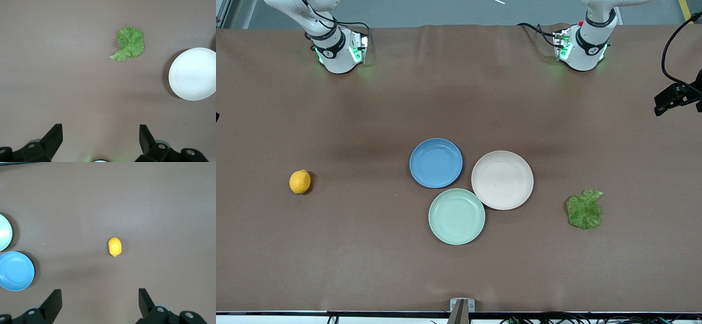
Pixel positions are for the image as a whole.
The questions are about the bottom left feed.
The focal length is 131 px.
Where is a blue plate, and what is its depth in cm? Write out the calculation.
Location: (15, 271)
Endpoints: (17, 252), (17, 290)
Size in pixels = 290 - 252 = 38 px
True size ≈ 19.3 cm
Distance = focal length · true size / size in pixels = 131 · 19.3 / 38 = 66.5 cm
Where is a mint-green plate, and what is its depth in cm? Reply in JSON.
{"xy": [3, 233], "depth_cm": 63.5}
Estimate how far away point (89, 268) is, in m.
0.653
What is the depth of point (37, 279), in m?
0.660
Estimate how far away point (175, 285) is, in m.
0.655
